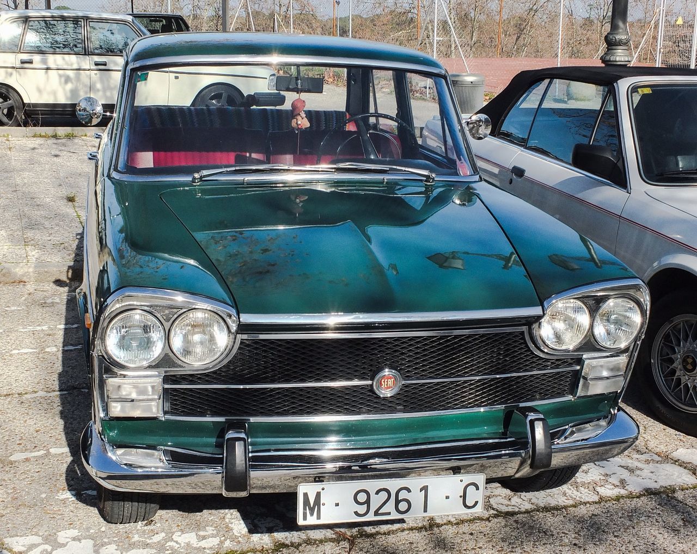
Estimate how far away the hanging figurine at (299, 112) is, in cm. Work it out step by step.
Edge pixels: (298, 97), (304, 129)
True span ≈ 16.3 cm
Span in pixels = sqrt((304 - 298)^2 + (129 - 97)^2) = 33 px
Focal length ≈ 790 px
Depth = focal length * true span / span in pixels = 790 * 16.3 / 33 = 390.2 cm
